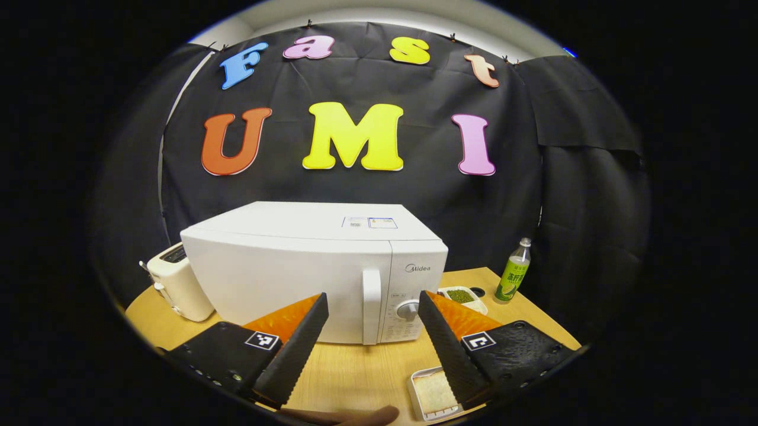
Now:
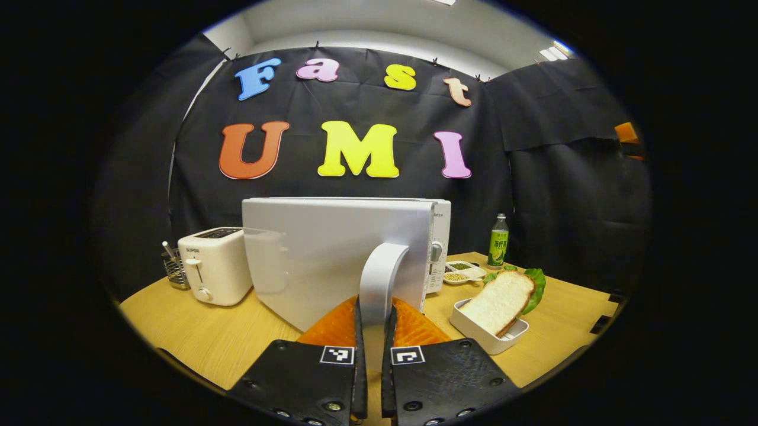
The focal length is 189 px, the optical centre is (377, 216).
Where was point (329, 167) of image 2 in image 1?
[316, 158]
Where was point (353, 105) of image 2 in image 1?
[349, 82]
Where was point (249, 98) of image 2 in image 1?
[232, 86]
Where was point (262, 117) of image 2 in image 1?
[244, 105]
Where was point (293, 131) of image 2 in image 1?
[276, 118]
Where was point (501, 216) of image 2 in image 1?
[523, 243]
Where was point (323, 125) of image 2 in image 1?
[311, 108]
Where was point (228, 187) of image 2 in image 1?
[212, 184]
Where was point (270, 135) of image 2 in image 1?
[251, 125]
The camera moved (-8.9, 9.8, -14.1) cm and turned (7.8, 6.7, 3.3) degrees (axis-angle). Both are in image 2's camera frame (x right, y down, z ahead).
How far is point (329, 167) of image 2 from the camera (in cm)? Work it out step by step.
Match in image 1: (316, 158)
Lens distortion: too large to triangulate
Depth by eye ≈ 71.7 cm
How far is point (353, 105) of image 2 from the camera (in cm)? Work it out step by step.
Match in image 1: (349, 82)
Lens distortion: too large to triangulate
Depth by eye ≈ 73.2 cm
